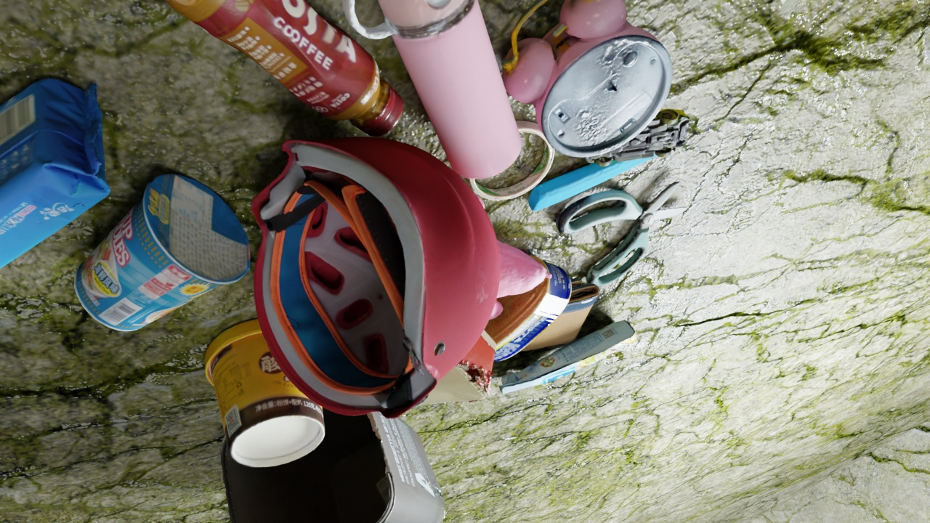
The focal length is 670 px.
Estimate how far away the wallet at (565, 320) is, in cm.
83.4
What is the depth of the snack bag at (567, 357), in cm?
89.5
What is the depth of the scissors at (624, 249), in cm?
75.8
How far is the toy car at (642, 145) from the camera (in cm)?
64.3
